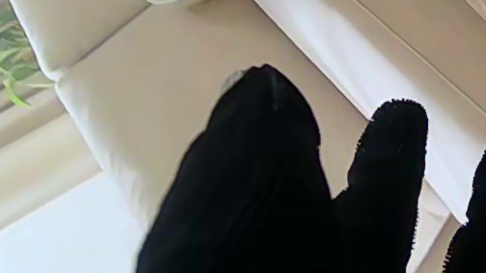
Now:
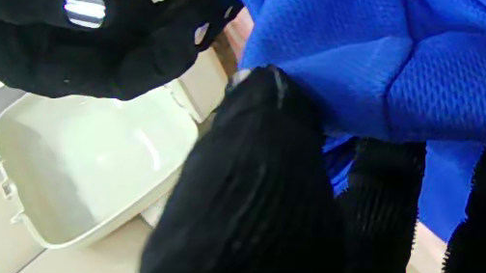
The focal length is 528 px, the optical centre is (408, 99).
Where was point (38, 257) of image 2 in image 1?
[143, 10]
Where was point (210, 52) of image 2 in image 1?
out of view
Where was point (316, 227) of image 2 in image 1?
on the gripper
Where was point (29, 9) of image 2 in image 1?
out of view
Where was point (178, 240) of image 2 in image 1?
on the gripper
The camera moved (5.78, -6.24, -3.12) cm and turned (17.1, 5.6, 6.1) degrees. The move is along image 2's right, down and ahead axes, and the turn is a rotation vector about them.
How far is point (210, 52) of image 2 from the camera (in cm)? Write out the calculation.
In image 1: out of view, so can't triangulate
Depth by eye: about 56.3 cm
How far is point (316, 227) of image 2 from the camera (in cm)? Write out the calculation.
In image 1: it moves with the camera, so can't triangulate
Depth by eye: about 7.0 cm
